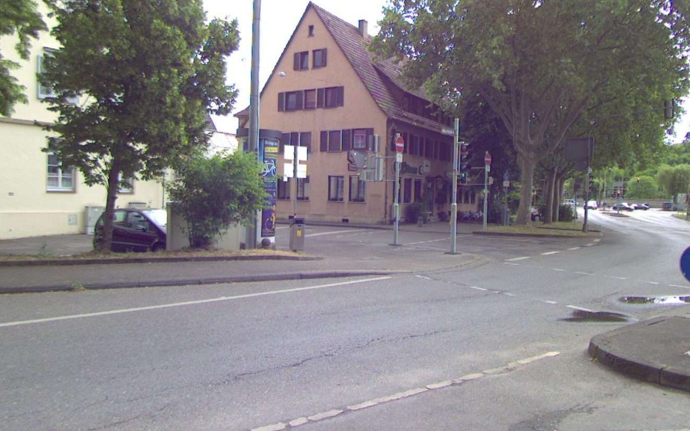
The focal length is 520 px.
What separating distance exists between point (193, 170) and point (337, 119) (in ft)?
75.0

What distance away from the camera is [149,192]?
82.6 ft

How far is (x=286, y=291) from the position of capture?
8.48 metres

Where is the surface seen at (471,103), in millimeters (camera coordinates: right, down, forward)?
(8830, -7540, 36430)

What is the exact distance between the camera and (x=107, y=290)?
7906 mm

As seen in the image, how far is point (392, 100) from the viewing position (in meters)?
35.1

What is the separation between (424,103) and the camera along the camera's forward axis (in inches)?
1394

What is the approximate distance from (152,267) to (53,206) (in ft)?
50.0

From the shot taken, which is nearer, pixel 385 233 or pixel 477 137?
pixel 385 233

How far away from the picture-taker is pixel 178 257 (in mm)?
10723

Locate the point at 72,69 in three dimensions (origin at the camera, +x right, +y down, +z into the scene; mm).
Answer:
(-5248, -2707, 9778)

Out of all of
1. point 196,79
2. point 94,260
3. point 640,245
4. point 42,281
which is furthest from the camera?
point 640,245

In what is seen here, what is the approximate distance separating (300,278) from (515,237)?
15798 mm

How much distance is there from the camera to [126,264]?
959cm

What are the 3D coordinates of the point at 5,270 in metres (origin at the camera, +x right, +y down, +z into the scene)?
(-5.58, 0.87, 8.37)

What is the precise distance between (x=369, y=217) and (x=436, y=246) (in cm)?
1573

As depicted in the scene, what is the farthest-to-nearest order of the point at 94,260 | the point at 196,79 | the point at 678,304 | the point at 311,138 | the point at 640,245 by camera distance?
the point at 311,138 → the point at 640,245 → the point at 196,79 → the point at 94,260 → the point at 678,304

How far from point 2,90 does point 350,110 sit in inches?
907

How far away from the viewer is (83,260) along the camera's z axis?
32.1 feet

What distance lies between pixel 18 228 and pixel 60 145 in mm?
12627

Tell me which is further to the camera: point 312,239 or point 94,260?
point 312,239

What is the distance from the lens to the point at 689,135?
75.7 metres

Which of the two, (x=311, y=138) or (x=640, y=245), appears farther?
(x=311, y=138)
